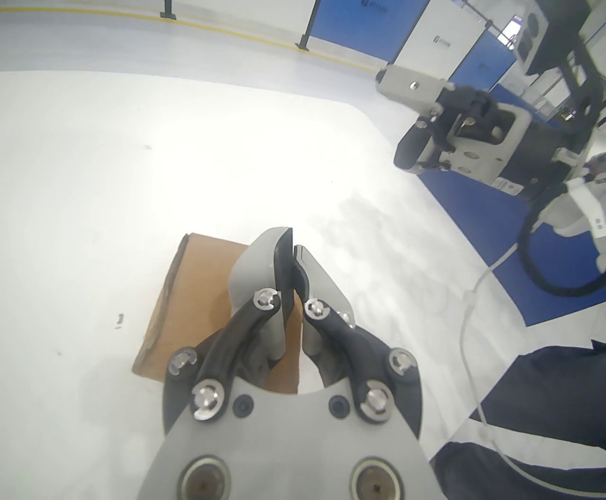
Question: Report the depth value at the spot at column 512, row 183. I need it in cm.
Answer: roughly 17.0 cm

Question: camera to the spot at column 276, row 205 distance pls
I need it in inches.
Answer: roughly 11.5 in

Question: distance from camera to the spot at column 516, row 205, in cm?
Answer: roughly 36.7 cm

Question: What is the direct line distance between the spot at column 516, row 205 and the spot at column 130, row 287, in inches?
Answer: roughly 22.1 in

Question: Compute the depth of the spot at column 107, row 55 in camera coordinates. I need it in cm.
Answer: roughly 137.3 cm

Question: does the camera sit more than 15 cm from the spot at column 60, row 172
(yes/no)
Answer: yes

